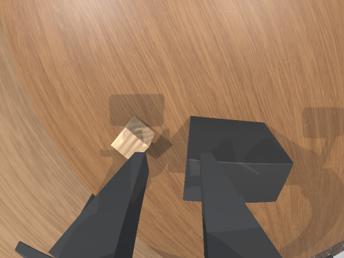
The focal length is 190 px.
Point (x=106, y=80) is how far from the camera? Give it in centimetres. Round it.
24 centimetres.
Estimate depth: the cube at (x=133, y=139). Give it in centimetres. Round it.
23 centimetres.
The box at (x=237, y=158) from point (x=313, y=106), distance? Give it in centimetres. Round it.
16 centimetres.
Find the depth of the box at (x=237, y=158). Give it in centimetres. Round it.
16 centimetres.
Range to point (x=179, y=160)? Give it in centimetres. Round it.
28 centimetres.
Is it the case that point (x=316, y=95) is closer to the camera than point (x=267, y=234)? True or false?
True.
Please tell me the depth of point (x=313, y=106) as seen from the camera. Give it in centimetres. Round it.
21 centimetres.
